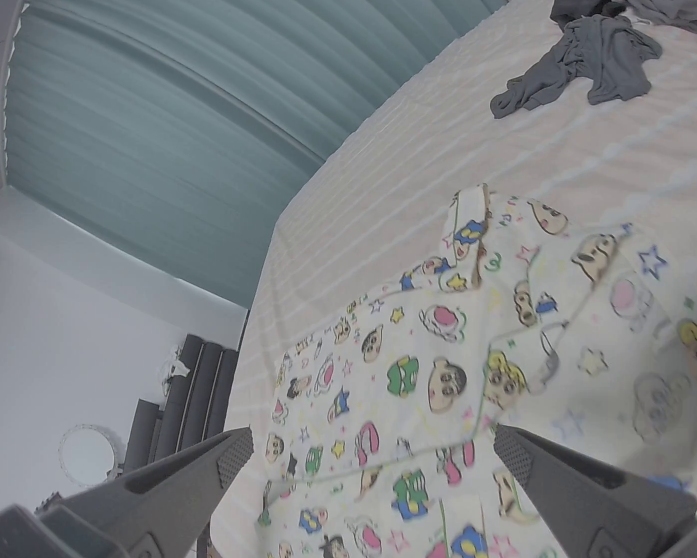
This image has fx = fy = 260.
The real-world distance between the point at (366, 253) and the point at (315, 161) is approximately 1.172 metres.
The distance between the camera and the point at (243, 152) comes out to 1.393 metres.
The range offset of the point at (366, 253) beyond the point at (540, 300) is 0.291 metres.
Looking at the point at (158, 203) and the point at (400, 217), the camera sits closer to the point at (400, 217).
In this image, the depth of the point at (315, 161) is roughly 1.445 metres.
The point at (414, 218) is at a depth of 0.417 metres.
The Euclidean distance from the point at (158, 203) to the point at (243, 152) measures 0.802 metres.
